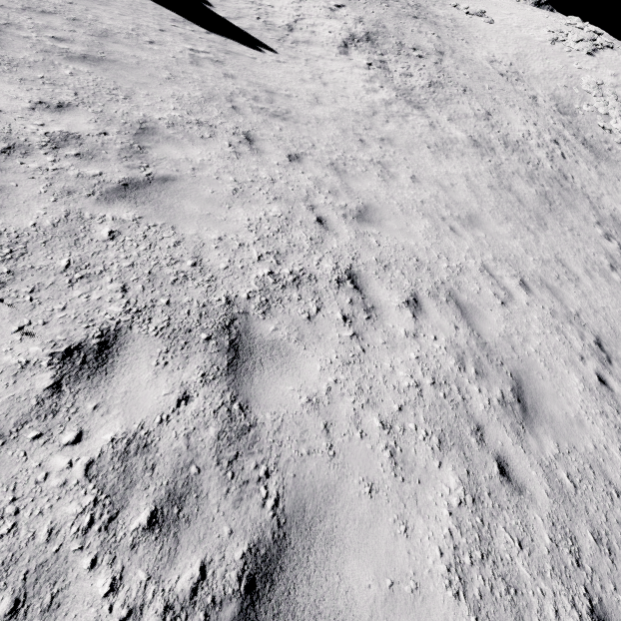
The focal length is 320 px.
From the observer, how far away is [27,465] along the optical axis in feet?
6.07

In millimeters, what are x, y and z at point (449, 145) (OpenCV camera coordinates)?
(5584, -6644, 12850)

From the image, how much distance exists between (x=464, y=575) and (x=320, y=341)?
2.28m

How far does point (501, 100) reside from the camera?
21.3 m

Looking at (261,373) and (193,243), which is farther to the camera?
(193,243)

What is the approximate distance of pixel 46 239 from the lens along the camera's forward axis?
2.91 m

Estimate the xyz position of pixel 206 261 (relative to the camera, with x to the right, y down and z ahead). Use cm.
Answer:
(-118, -56, 360)

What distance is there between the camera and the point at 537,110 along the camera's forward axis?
24.4 m

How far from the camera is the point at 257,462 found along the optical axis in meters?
2.41

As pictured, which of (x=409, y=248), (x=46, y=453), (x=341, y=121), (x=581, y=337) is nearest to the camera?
(x=46, y=453)

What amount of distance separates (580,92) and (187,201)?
43.7m

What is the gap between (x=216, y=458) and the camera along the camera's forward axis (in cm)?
231

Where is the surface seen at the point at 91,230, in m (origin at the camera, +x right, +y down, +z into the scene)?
(-2.21, -0.81, 3.20)

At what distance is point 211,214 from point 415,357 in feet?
10.7

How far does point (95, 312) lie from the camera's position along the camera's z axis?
8.67 ft

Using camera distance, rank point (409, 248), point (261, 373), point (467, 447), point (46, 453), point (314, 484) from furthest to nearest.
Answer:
point (409, 248) > point (467, 447) > point (261, 373) > point (314, 484) > point (46, 453)

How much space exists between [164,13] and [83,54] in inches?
248

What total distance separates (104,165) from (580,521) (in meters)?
6.88

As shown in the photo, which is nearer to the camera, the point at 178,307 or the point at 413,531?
the point at 413,531

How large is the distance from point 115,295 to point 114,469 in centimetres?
149

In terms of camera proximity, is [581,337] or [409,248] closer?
[409,248]

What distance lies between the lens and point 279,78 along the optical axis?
1077 centimetres

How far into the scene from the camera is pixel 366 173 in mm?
8164
